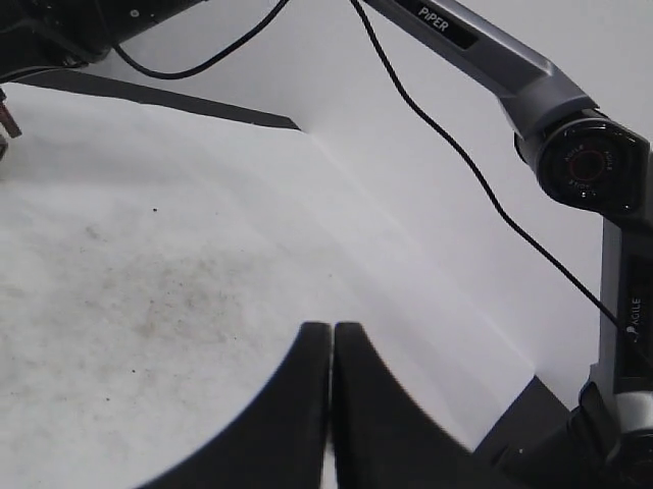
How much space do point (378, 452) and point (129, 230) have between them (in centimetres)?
45.5

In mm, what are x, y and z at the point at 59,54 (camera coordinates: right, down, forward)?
(-194, -122, 370)

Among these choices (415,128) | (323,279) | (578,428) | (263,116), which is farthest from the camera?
(263,116)

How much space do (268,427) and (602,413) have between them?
18.26 inches

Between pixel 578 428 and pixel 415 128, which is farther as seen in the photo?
pixel 415 128

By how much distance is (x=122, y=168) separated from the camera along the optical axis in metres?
0.549

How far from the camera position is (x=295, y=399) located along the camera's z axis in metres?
0.081

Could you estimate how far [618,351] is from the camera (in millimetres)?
414

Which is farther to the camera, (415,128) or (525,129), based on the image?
(415,128)

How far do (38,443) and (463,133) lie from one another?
664 mm

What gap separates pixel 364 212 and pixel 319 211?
12.7 centimetres

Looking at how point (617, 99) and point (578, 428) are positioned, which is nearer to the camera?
point (578, 428)

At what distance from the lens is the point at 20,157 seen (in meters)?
0.469

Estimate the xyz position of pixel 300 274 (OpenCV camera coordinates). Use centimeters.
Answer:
(-3.1, 6.1, 59.0)

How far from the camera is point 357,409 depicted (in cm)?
7.9

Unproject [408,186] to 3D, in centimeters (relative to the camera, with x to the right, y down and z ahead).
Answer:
(13.7, -6.0, 84.7)

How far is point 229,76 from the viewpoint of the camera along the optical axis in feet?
3.441

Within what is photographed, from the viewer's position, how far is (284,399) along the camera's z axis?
81 mm

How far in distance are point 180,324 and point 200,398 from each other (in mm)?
70

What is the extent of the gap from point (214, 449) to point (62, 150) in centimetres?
52.3

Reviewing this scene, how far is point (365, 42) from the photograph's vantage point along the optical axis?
0.848 m

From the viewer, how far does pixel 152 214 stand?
0.517 meters

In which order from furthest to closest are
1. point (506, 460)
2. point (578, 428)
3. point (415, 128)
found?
1. point (415, 128)
2. point (506, 460)
3. point (578, 428)
